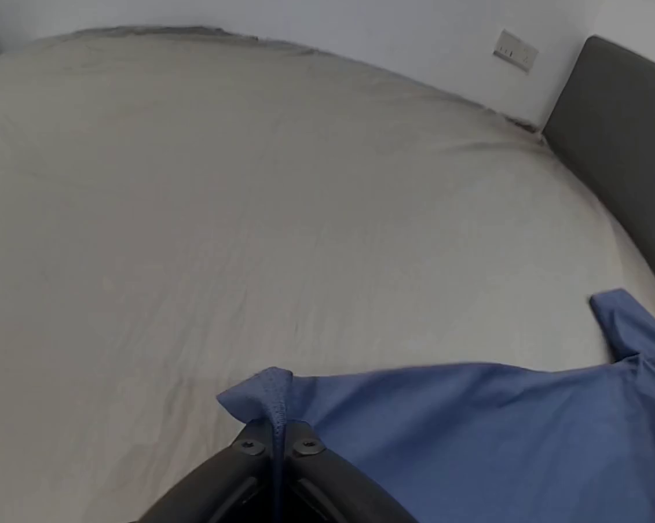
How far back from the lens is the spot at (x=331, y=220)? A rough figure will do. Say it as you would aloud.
thirty-two centimetres
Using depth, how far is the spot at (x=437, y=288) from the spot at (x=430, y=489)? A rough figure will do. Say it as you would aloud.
eighteen centimetres
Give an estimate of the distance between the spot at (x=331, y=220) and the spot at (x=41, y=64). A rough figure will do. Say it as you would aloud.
eighty-three centimetres
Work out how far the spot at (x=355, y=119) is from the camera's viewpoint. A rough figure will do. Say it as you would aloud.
fifty-three centimetres
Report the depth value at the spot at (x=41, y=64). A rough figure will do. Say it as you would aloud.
forty-nine centimetres
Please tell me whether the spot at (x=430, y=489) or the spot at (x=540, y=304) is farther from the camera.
the spot at (x=540, y=304)
